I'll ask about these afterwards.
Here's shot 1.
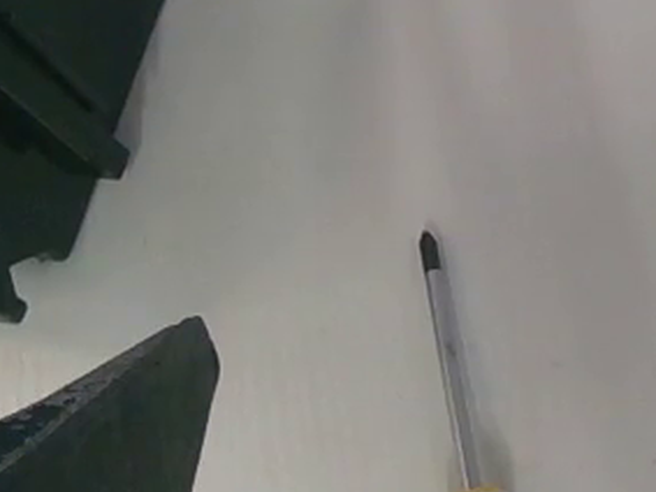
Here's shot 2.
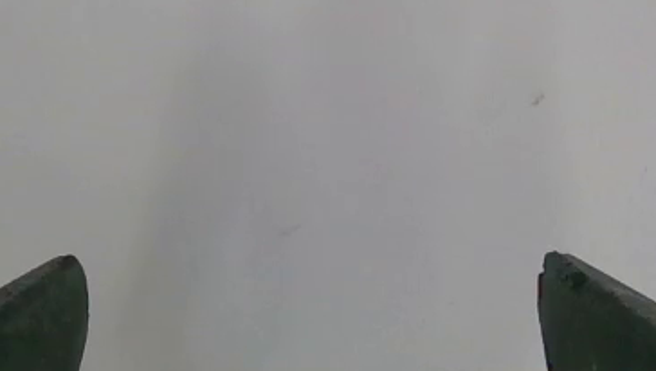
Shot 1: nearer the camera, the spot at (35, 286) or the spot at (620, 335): The spot at (620, 335).
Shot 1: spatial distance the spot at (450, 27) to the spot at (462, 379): 111 mm.
